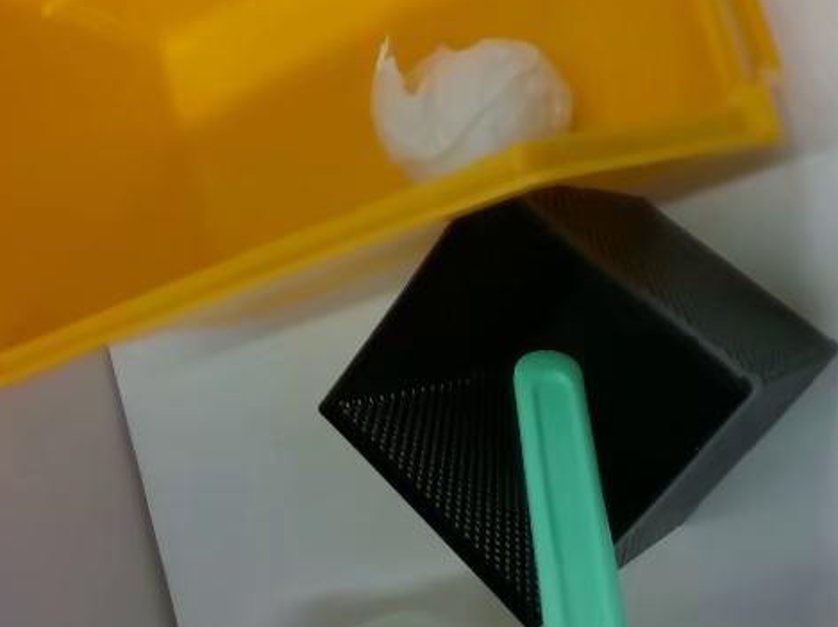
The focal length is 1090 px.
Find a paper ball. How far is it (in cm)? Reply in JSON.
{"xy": [472, 100], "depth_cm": 29.5}
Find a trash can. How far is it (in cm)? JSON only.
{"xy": [54, 167], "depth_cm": 34.9}
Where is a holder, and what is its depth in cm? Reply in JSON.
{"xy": [678, 327], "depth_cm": 21.3}
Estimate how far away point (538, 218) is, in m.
0.23
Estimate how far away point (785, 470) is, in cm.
31.1
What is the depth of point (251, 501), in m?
0.41
